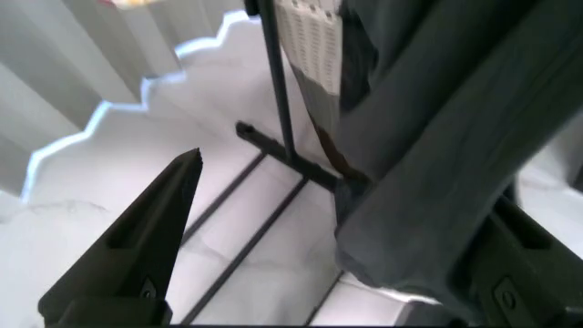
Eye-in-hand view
**Question:** Work out whether the spot at pixel 339,65 or the spot at pixel 97,108 is the more distant one.
**Answer:** spot at pixel 97,108

**Question:** What's the as-the-crow-flies distance from the spot at pixel 570,208 to the spot at pixel 58,264 in mm?
**Answer:** 1214

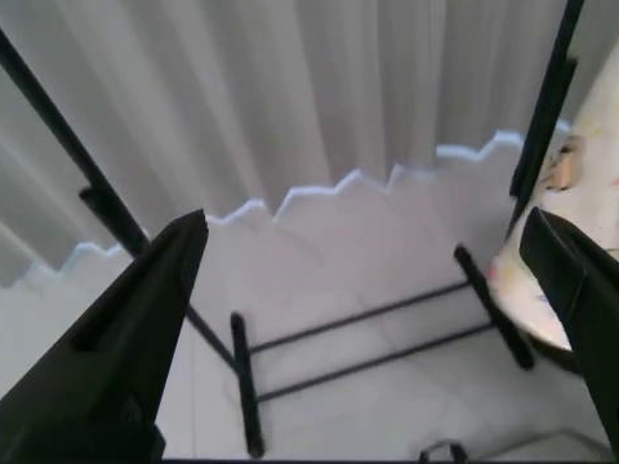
**Question:** Work out whether the spot at pixel 329,380 or the spot at pixel 451,209 is the more distant one.
**Answer:** spot at pixel 451,209

**Question:** What's the as-the-crow-flies distance from the spot at pixel 436,419 to the spot at pixel 3,157 in mm?
**Answer:** 1346

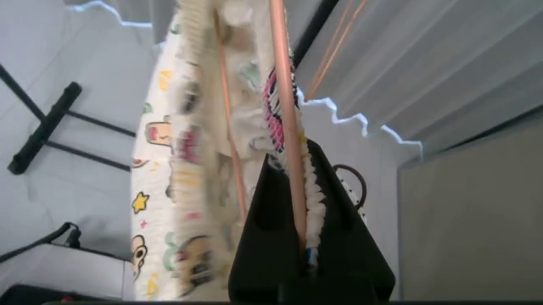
**Question:** Work out whether the spot at pixel 381,80 or the spot at pixel 103,287 is the more distant one.
**Answer:** spot at pixel 381,80

**Question:** What's the as-the-crow-flies distance from the spot at pixel 351,95 to the spot at pixel 502,95 in mm?
**Answer:** 644

